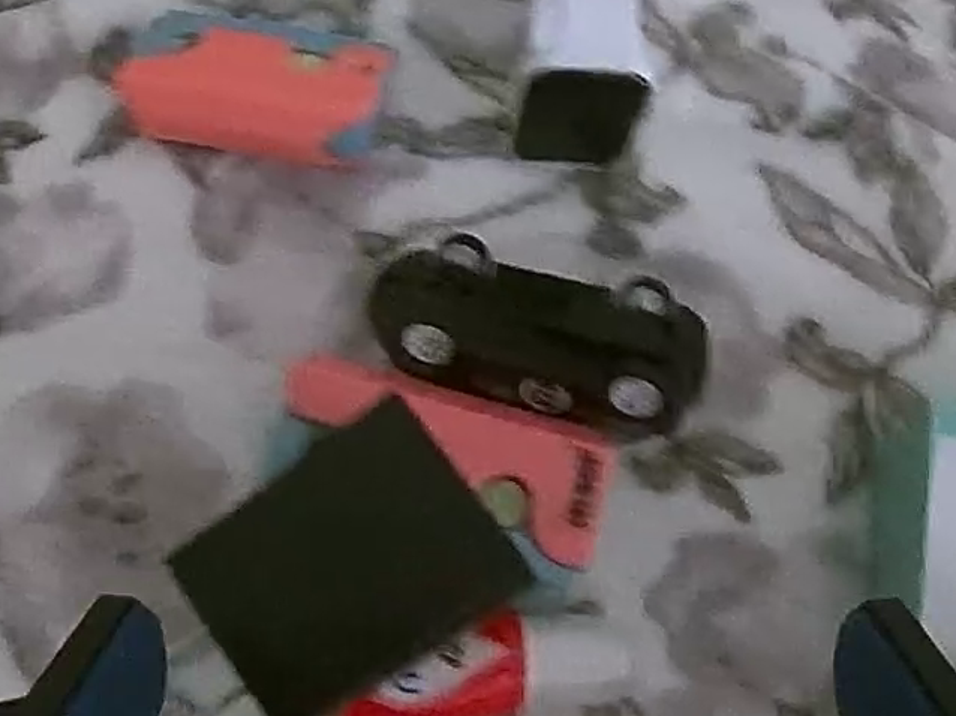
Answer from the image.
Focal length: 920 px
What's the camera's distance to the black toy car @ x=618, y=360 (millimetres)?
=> 188 mm
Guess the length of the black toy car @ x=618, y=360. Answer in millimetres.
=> 74 mm
